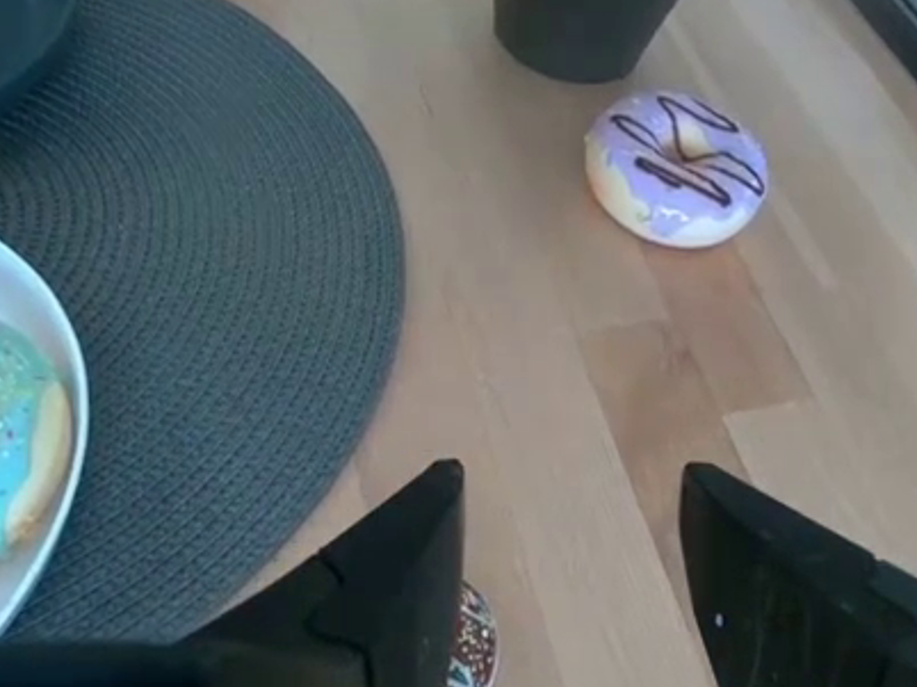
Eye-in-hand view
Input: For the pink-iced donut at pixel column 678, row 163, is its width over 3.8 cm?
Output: yes
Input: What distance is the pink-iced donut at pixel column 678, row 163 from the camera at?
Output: 12.7 in
